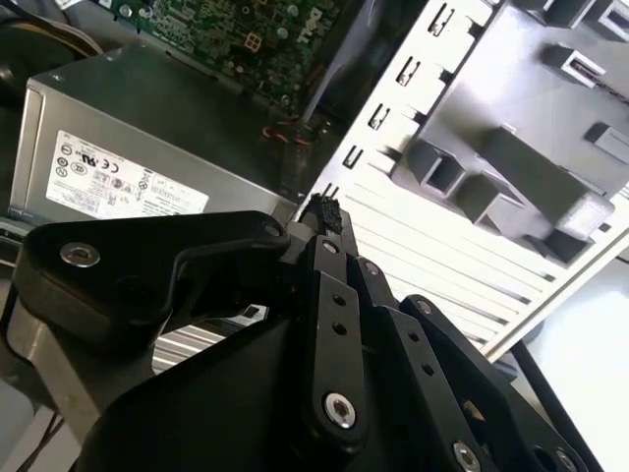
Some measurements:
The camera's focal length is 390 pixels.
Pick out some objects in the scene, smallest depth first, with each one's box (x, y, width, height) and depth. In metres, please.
1. green circuit board: [99, 0, 241, 113]; 0.302 m
2. white slotted panel: [311, 0, 182, 194]; 0.318 m
3. white slotted panel: [339, 153, 290, 207]; 0.463 m

